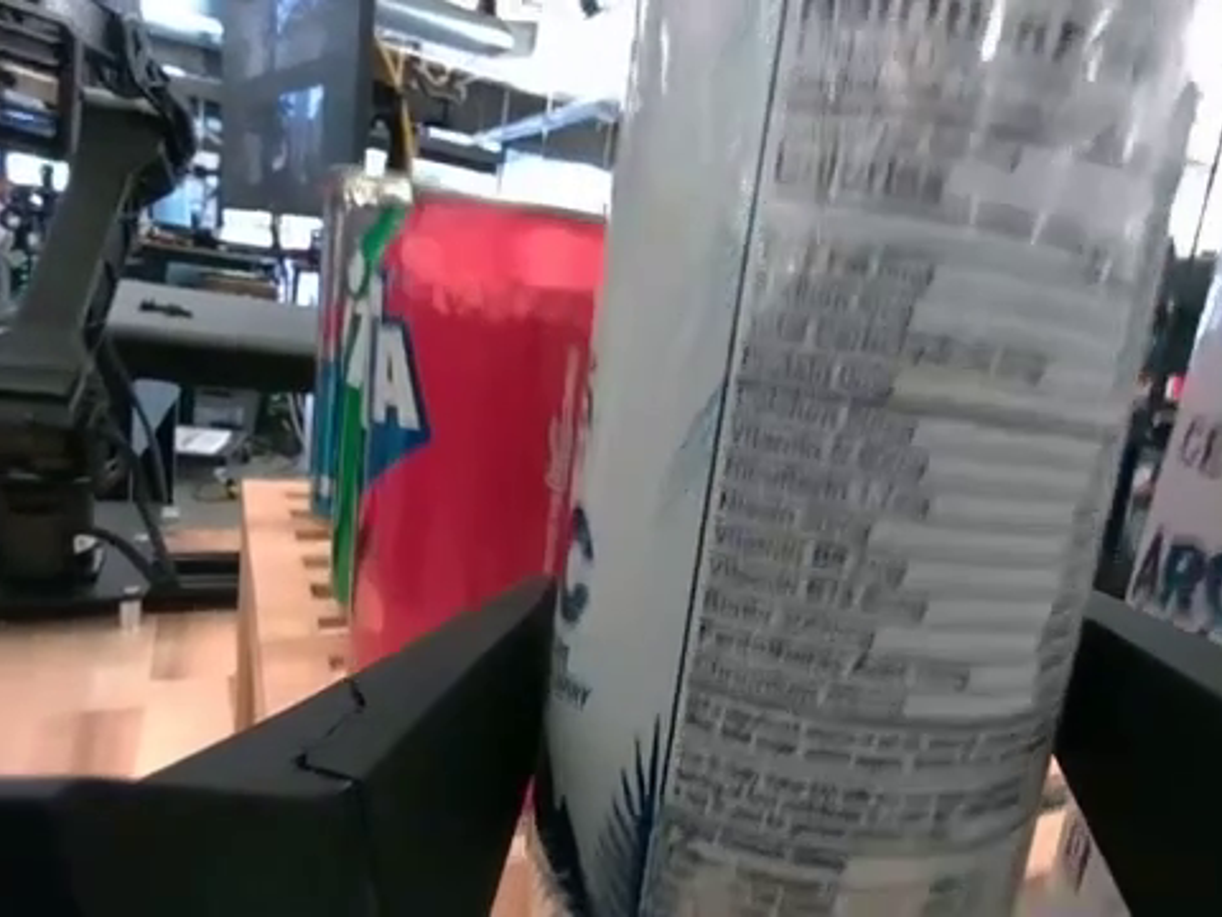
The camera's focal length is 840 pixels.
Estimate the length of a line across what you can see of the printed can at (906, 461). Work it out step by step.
Physical size ≈ 4.7 cm
Opposite edges: (591, 420), (1106, 488)
Apparent size = √((1106 - 591)² + (488 - 420)²) = 519 px
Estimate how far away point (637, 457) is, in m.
0.074
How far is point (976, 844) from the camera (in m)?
0.077
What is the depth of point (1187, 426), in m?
0.134
